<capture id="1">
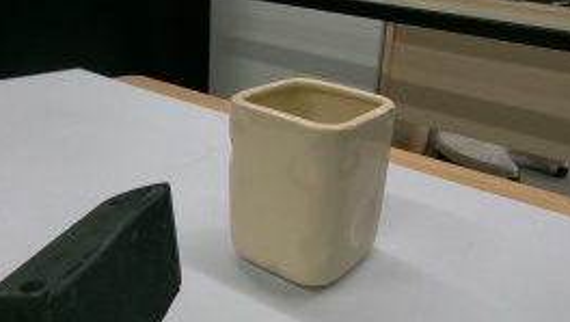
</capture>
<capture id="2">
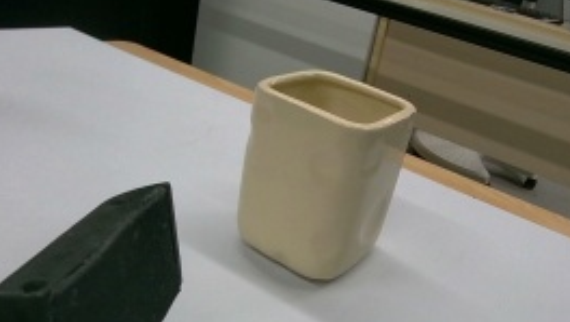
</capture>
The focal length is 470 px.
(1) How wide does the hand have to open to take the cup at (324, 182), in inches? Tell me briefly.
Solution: It's about 3.6 inches across.
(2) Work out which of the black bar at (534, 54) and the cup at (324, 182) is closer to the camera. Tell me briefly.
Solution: It's the cup.
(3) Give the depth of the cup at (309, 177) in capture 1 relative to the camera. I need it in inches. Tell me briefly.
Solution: It's about 9.7 inches away.
